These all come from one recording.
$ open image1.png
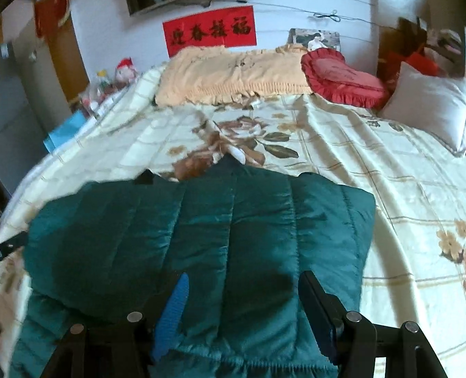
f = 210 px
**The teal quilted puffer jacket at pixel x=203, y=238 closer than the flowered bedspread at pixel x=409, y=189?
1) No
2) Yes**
2)

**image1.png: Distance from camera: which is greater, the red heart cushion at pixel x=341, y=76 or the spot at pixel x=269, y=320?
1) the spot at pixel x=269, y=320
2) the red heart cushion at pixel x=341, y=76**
2)

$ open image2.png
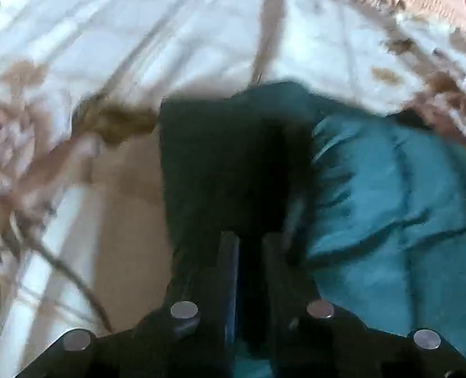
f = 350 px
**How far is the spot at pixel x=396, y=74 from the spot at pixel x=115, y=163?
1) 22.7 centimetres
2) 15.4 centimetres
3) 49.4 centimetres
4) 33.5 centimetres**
4)

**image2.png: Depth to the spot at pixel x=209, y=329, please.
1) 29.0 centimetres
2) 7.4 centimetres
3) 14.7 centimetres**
2)

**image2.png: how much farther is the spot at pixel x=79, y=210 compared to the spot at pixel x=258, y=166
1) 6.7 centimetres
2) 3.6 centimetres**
2)

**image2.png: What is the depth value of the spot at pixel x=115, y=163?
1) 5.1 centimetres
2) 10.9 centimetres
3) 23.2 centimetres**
3)

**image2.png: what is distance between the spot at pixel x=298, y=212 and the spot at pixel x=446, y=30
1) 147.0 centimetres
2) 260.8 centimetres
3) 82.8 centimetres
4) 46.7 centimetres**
3)

